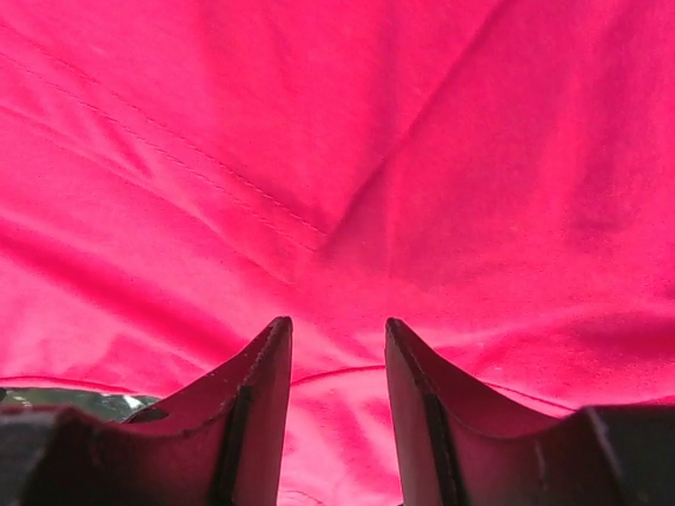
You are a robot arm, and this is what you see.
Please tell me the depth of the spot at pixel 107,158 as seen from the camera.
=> 14.1cm
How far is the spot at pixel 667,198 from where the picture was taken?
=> 11.5cm
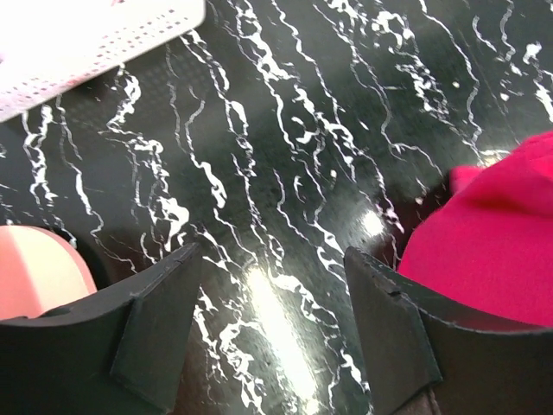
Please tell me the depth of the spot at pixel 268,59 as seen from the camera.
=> 36.3cm
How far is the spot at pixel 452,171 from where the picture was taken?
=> 33.8cm
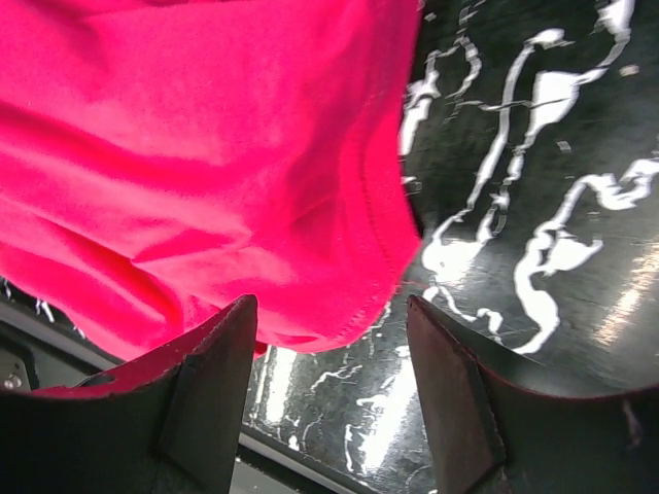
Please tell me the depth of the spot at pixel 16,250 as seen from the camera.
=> 25.9cm
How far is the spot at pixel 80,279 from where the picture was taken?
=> 25.3cm
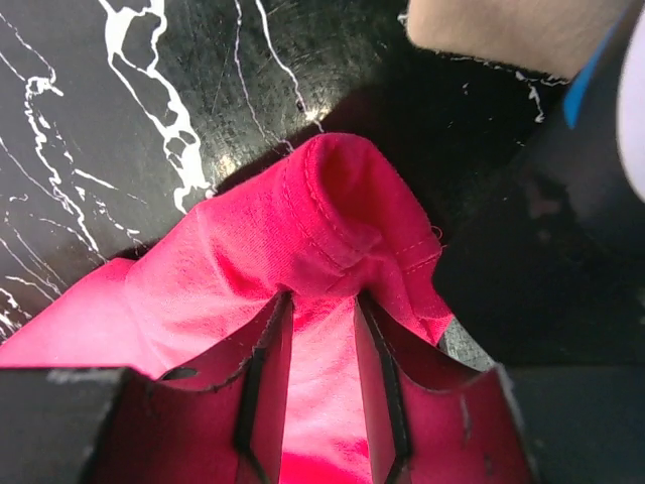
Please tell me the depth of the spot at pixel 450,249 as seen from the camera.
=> 8.4cm
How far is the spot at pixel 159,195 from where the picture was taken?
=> 15.1cm
